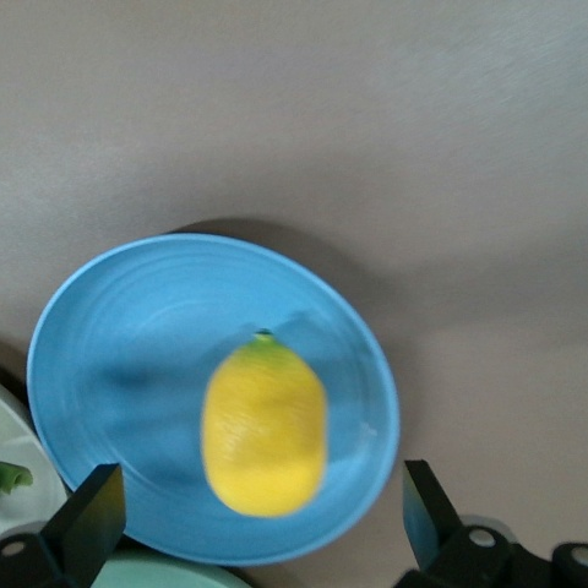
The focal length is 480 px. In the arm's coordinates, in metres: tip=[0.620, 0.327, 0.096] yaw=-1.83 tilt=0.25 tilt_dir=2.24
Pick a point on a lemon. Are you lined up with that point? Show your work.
Lemon: pixel (263, 447)
Where the gripper would land: (289, 389)
Offset right in the image ≈ -0.008 m
Offset up in the image ≈ -0.021 m
Image right, in the arm's axes = (cos(yaw), sin(yaw)) = (cos(-1.83), sin(-1.83)) = (-0.256, -0.967)
Image up, in the arm's axes = (-sin(yaw), cos(yaw)) = (0.967, -0.256)
Move = offset right × image right + offset up × image up = -0.008 × (-0.256, -0.967) + (-0.021) × (0.967, -0.256) = (-0.018, 0.013) m
New position = tip + move = (0.620, 0.327) + (-0.018, 0.013) = (0.602, 0.340) m
Distance to move = √((-0.018)² + 0.013²) = 0.022 m
Lined up (within 0.02 m)? 0.022 ≥ 0.02, so no
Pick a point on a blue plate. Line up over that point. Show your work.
Blue plate: pixel (130, 339)
Where the gripper would land: (289, 389)
Offset right in the image ≈ -0.099 m
Offset up in the image ≈ 0.001 m
Image right, in the arm's axes = (cos(yaw), sin(yaw)) = (cos(-1.83), sin(-1.83)) = (-0.256, -0.967)
Image up, in the arm's axes = (-sin(yaw), cos(yaw)) = (0.967, -0.256)
Move = offset right × image right + offset up × image up = -0.099 × (-0.256, -0.967) + 0.001 × (0.967, -0.256) = (0.026, 0.095) m
New position = tip + move = (0.620, 0.327) + (0.026, 0.095) = (0.646, 0.422) m
Distance to move = √(0.026² + 0.095²) = 0.098 m
Lined up before the move (within 0.02 m)? 0.098 ≥ 0.02, so no
